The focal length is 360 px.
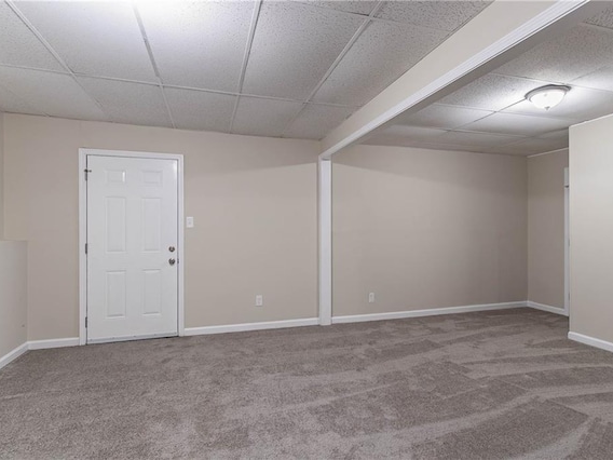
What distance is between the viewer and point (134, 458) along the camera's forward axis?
6.69 ft

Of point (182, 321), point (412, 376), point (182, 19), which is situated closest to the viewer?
point (182, 19)

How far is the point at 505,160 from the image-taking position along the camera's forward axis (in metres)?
5.63

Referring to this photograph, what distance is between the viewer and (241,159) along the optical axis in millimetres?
4518

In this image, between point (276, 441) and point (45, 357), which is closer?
point (276, 441)

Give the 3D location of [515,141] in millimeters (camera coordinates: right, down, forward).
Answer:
(2807, -1181, 4796)

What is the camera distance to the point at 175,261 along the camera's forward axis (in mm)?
4303

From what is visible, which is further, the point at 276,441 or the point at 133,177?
the point at 133,177

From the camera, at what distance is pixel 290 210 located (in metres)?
4.72

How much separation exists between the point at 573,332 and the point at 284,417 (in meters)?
3.51

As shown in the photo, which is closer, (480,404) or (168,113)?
(480,404)

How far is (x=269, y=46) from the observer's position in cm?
238

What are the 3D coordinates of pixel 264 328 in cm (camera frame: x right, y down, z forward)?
(-51, 123, 454)

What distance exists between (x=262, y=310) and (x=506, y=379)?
2.75 m

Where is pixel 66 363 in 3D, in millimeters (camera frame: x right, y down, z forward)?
(-2241, 1246, 3477)

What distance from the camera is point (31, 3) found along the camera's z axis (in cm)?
196

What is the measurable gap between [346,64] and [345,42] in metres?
0.29

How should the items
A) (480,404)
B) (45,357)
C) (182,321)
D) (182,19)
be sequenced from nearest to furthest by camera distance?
(182,19) → (480,404) → (45,357) → (182,321)

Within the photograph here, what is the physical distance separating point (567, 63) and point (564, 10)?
1274 millimetres

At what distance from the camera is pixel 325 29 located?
217cm

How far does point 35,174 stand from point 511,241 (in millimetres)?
6375

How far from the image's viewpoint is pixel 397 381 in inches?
116

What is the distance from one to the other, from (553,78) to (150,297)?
4.43 metres
